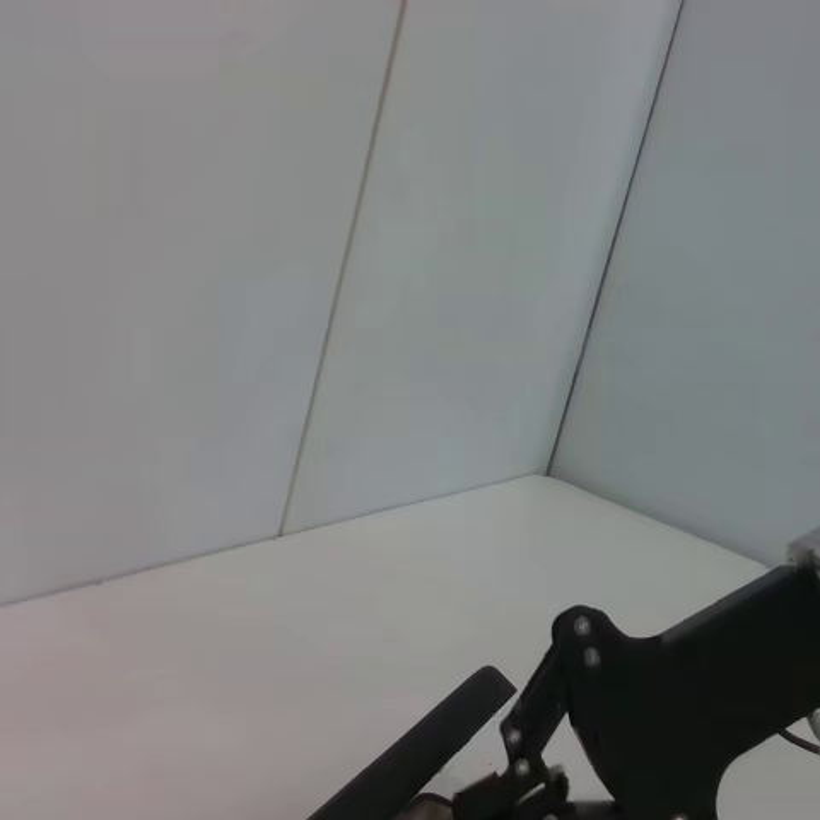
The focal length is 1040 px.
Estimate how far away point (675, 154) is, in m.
0.933
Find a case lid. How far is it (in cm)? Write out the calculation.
Pixel: (419, 752)
Endpoints: (398, 738), (432, 777)
Size in the image = sqrt((432 - 398)^2 + (777 - 738)^2) = 52 px
Actual size ≈ 1.6 cm
Distance = focal length * actual size / size in the image = 1040 * 1.6 / 52 = 32.0 cm
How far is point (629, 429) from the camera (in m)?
0.976
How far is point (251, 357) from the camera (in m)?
0.592
